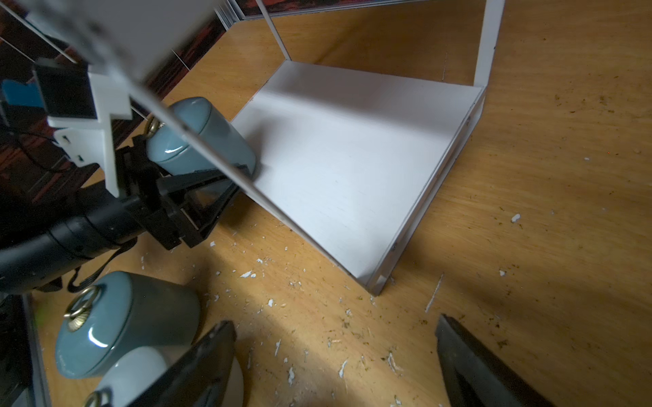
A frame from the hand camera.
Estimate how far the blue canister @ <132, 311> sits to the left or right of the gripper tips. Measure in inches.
Left 6.5 in

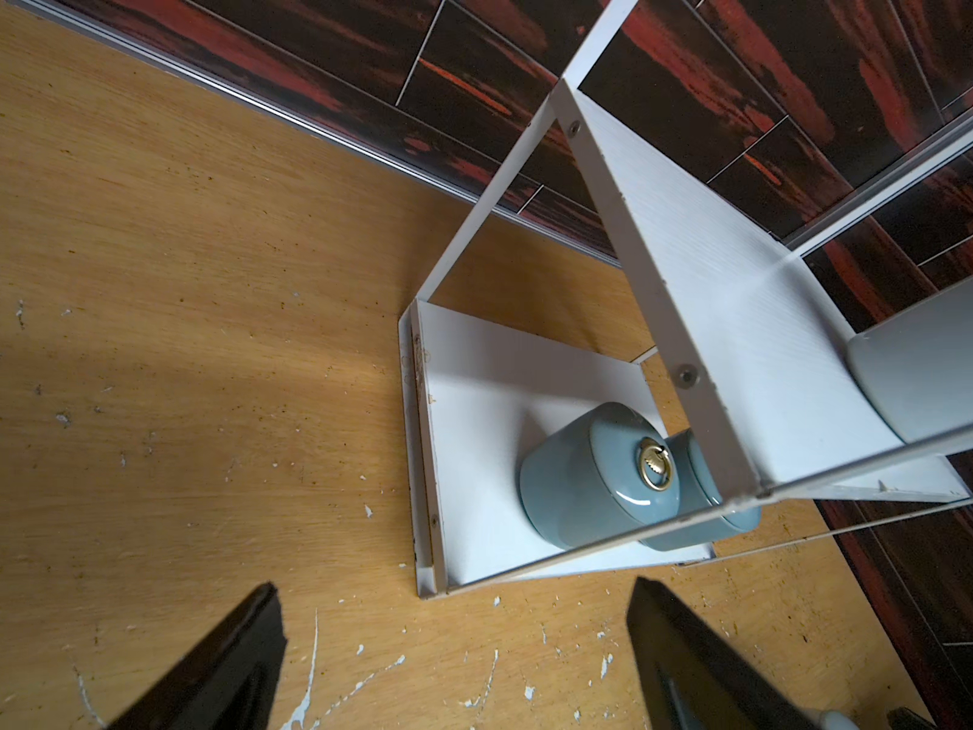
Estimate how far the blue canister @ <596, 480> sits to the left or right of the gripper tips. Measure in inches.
Right 3.2 in

